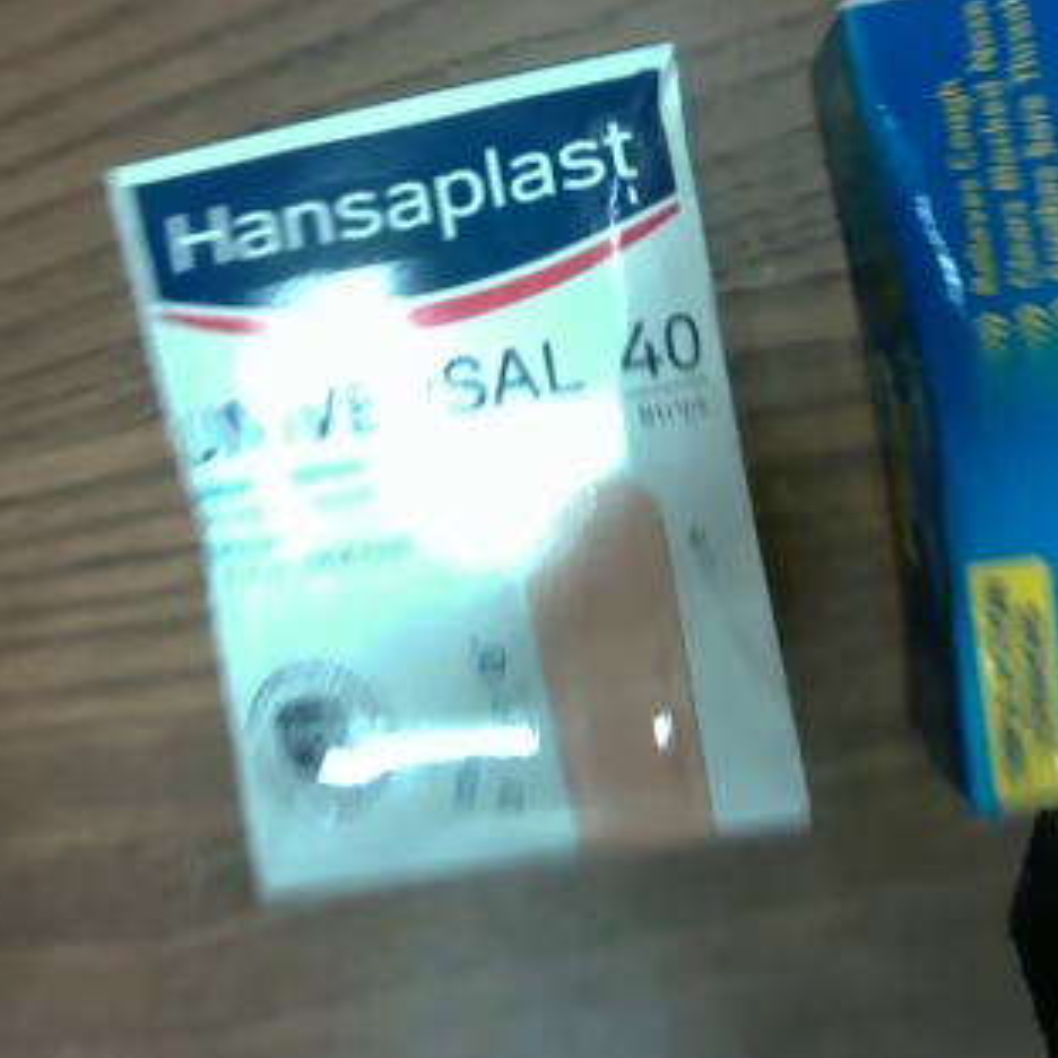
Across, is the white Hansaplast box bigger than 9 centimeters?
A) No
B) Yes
A
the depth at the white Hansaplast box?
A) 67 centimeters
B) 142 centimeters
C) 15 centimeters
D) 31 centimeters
C
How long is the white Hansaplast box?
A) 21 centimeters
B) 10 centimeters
B
